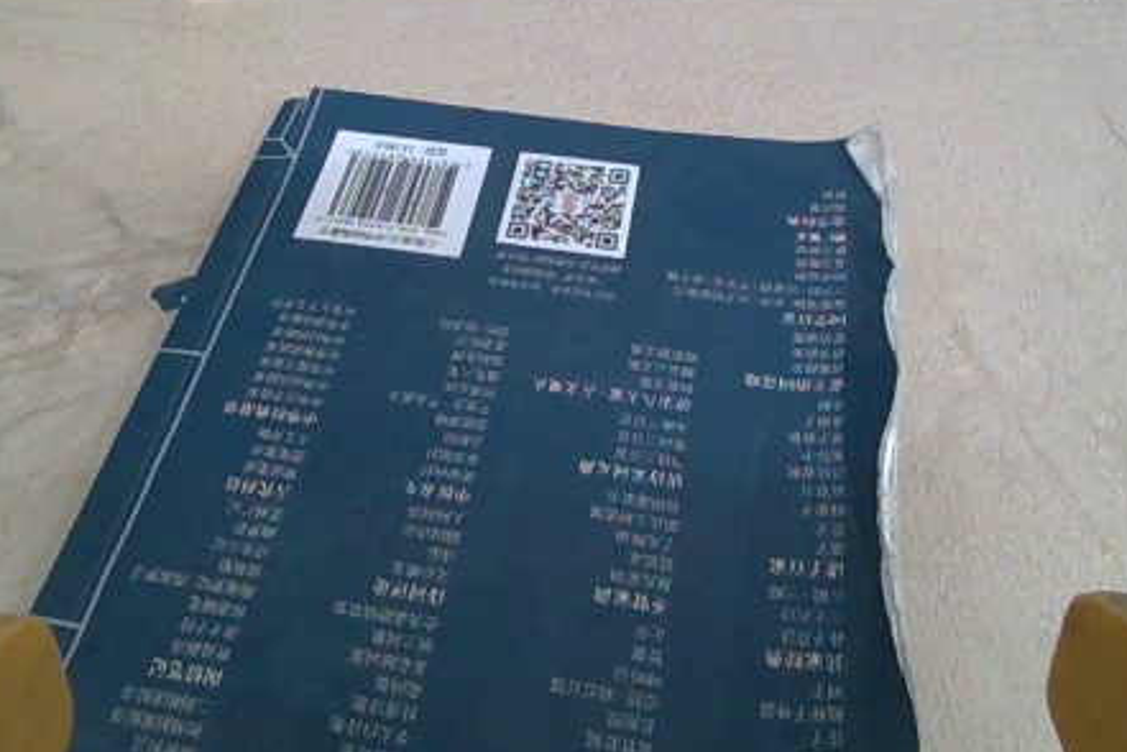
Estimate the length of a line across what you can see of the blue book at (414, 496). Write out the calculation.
Real size ≈ 13.3 cm
Endpoints: (90, 496), (888, 496)
Size in the image = 888 - 90 = 798 px
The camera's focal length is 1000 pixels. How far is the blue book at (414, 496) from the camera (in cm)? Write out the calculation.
Distance = focal length * real size / size in the image = 1000 * 13.3 / 798 = 16.7 cm
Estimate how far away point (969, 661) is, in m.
0.154
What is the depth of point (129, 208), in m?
0.212
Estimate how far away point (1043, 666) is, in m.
0.153
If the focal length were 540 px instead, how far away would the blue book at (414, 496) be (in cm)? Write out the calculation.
Distance = focal length * real size / size in the image = 540 * 13.3 / 798 = 9.0 cm
